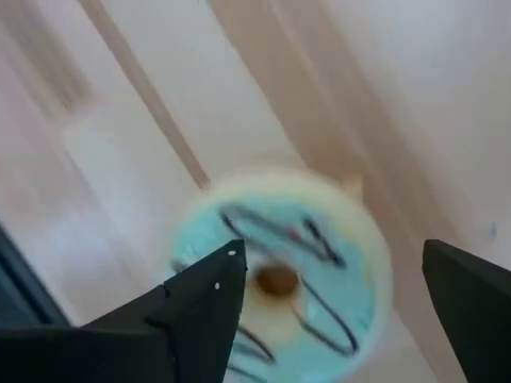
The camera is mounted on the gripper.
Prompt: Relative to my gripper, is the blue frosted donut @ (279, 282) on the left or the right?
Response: left

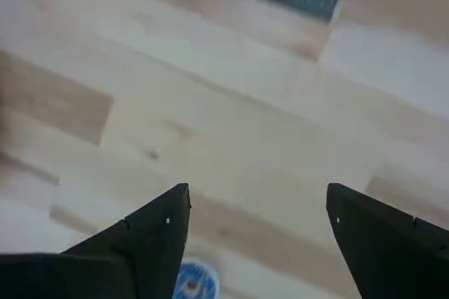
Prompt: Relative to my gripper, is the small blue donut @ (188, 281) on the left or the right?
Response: left

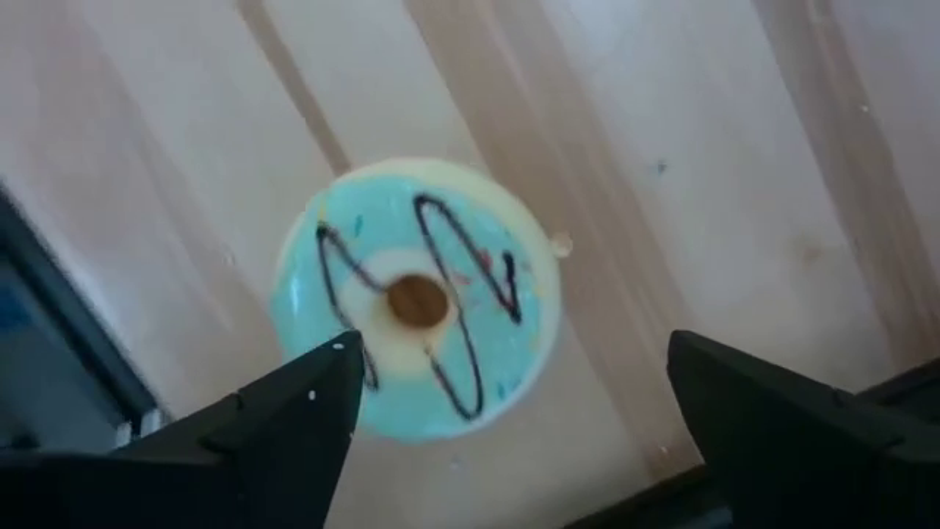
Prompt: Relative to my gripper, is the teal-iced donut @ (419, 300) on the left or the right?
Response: left

